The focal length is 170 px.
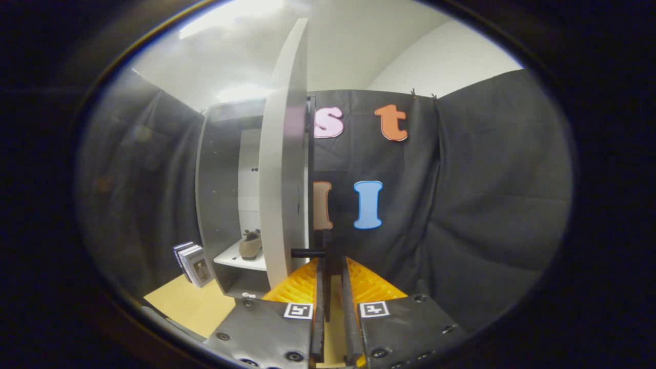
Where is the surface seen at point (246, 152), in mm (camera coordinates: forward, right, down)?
(721, -416, -213)

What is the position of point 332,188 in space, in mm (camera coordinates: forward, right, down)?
(861, 4, -17)

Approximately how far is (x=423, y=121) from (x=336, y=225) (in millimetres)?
804

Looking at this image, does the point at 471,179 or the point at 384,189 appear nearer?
the point at 471,179

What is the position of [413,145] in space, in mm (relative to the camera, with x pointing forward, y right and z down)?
(765, 418, -271)

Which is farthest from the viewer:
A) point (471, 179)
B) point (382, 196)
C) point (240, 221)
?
point (382, 196)

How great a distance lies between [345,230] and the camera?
87.7cm

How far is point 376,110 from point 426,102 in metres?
0.32

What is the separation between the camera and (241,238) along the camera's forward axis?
71.3cm

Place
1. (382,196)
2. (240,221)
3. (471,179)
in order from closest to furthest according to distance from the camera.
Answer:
(471,179), (240,221), (382,196)

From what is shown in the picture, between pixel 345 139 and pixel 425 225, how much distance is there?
26.81 inches

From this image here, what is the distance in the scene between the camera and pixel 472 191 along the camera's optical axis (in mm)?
535

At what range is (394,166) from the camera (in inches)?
31.64

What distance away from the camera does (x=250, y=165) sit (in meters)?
0.72

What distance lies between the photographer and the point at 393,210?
2.701 feet

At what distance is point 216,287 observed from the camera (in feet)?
1.88

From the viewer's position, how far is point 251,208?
72.6 centimetres

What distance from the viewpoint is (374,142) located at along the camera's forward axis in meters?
0.81

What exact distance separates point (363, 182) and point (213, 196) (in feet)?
2.24

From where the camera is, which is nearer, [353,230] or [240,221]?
[240,221]

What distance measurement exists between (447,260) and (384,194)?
53.0 centimetres

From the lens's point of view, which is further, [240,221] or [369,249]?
[369,249]

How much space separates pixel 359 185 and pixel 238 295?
81.2cm
